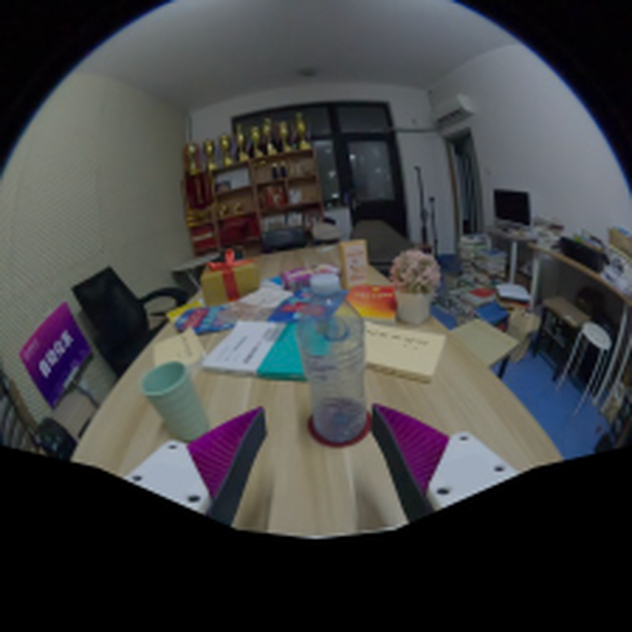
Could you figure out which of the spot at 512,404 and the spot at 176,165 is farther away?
The spot at 176,165

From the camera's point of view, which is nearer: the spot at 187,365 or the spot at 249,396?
The spot at 249,396

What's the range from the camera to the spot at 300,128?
256.3 cm

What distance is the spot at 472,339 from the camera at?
95.2 cm

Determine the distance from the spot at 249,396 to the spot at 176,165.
342.0 cm

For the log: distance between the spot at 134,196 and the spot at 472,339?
288.0 cm

